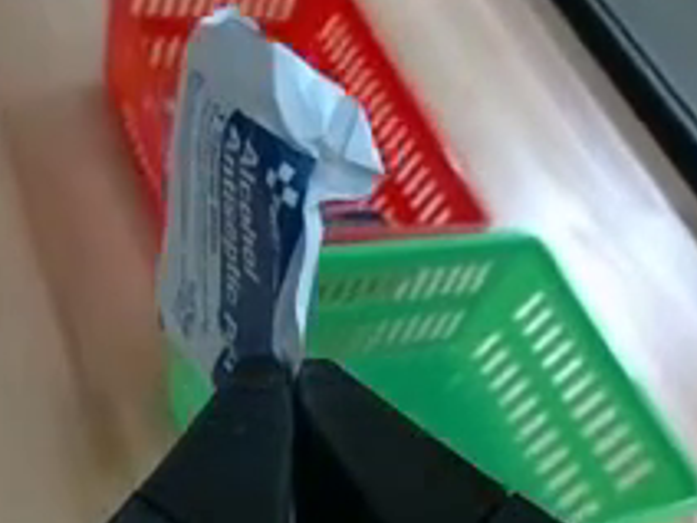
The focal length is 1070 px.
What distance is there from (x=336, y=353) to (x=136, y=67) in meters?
0.133

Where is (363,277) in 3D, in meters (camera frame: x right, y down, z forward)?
(0.004, 0.005, 0.366)

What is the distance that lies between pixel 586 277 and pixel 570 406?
0.117 meters

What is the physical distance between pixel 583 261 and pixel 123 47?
22.9 centimetres

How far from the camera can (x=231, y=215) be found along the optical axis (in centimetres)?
12.1

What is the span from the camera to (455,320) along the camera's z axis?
16.28 inches

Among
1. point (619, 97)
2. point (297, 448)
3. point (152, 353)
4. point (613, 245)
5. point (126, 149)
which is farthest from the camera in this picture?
point (619, 97)

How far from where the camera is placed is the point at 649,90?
0.600 metres

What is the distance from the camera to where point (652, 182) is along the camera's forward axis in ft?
1.858

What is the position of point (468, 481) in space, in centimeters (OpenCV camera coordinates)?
(0.8, 1.6, 7.9)

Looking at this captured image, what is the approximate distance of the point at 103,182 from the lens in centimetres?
41.0

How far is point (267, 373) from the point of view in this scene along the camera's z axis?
102mm

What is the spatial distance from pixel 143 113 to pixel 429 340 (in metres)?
0.139

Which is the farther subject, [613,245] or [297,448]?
[613,245]

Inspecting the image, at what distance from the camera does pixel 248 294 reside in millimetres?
117

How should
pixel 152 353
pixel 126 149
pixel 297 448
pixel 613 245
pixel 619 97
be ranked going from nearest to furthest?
pixel 297 448
pixel 152 353
pixel 126 149
pixel 613 245
pixel 619 97

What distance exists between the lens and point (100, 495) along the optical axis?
1.068 ft

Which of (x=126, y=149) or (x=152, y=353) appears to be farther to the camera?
(x=126, y=149)

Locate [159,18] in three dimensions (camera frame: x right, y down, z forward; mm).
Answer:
(-80, -102, 441)

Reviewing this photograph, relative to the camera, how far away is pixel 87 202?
400 mm

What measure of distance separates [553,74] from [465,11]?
6.0 cm

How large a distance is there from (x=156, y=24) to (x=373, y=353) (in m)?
0.166
